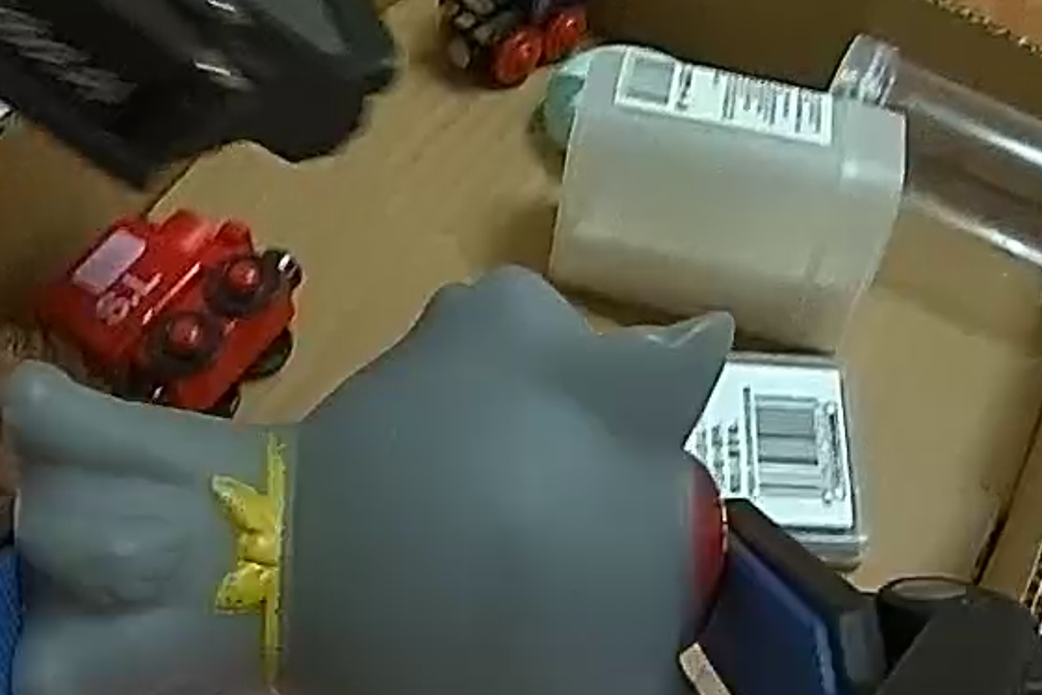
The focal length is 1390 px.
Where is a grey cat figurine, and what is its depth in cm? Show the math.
Position in the image: (422, 558)
Edges: (19, 556), (710, 562)
Size in pixels = sqrt((710 - 19)^2 + (562 - 556)^2) = 691 px
Physical size: about 6.1 cm
Depth = focal length * physical size / size in pixels = 1390 * 6.1 / 691 = 12.3 cm
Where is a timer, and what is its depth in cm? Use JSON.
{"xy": [795, 452], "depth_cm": 31.5}
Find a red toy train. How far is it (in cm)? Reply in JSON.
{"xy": [171, 298], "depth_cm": 32.6}
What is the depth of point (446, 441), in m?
0.119
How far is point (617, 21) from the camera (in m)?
0.446
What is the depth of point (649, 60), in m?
0.346
